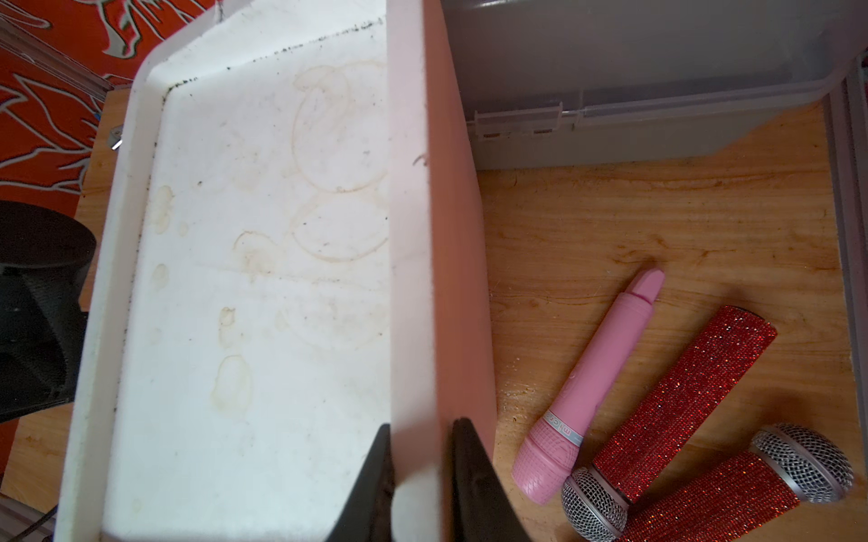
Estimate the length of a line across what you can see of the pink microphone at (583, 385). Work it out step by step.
True size ≈ 22.9 cm
Edges: (527, 495), (643, 271)
Size in the image = sqrt((643 - 527)^2 + (495 - 271)^2) = 252 px
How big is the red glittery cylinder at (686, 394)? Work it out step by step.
True size ≈ 18.1 cm
Edges: (611, 483), (754, 314)
Size in the image = sqrt((754 - 611)^2 + (483 - 314)^2) = 221 px
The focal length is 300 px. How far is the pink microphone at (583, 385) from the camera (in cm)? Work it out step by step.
Depth = focal length * true size / size in the image = 300 * 22.9 / 252 = 27.3 cm
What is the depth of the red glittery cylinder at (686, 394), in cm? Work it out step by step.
Depth = focal length * true size / size in the image = 300 * 18.1 / 221 = 24.6 cm
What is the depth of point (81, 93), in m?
0.611
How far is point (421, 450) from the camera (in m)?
0.075
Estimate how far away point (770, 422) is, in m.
0.272
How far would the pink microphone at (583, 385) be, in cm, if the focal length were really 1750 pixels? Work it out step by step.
Depth = focal length * true size / size in the image = 1750 * 22.9 / 252 = 159.0 cm
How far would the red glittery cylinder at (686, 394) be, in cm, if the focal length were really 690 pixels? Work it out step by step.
Depth = focal length * true size / size in the image = 690 * 18.1 / 221 = 56.5 cm
